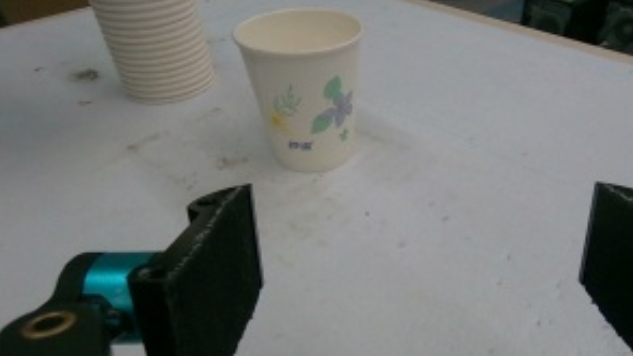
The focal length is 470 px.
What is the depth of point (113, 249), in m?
0.25
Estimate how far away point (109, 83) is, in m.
0.40
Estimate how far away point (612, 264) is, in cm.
10.1
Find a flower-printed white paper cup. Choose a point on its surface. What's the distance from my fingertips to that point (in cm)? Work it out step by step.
Where the fingertips would meet: pixel (421, 266), depth ≈ 11.2 cm
Flower-printed white paper cup: pixel (305, 85), depth ≈ 25.3 cm
Ahead = object depth - fingertip depth = 25.3 - 11.2 = 14.1 cm
Right of the fingertips ≈ -5.1 cm
Down from the fingertips ≈ -9.0 cm
Distance = √(ahead² + right² + down²) = √(14.1² + (-5.1)² + (-9.0)²) = 17.5 cm
